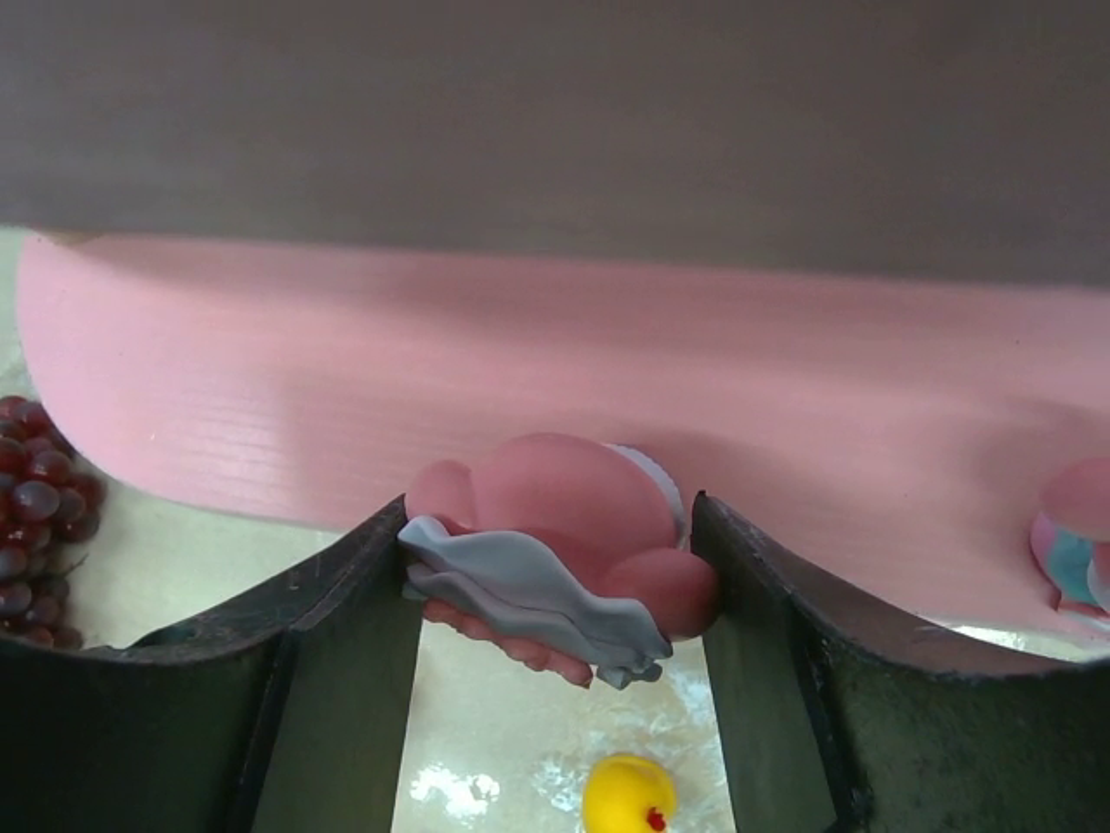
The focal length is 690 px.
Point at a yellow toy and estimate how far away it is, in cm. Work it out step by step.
Pixel: (630, 797)
Edges: (583, 793), (675, 793)
Apparent span = 675 − 583 = 92 px
Physical span ≈ 3.9 cm
Depth = focal length × physical span / apparent span = 690 × 3.9 / 92 = 29.2 cm
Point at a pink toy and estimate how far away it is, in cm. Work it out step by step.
Pixel: (592, 504)
Edges: (426, 606), (682, 529)
Apparent span = √((682 − 426)² + (606 − 529)²) = 267 px
Physical span ≈ 4.9 cm
Depth = focal length × physical span / apparent span = 690 × 4.9 / 267 = 12.7 cm
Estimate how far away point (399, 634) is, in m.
0.113
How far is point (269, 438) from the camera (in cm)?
18.1
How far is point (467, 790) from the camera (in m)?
0.330
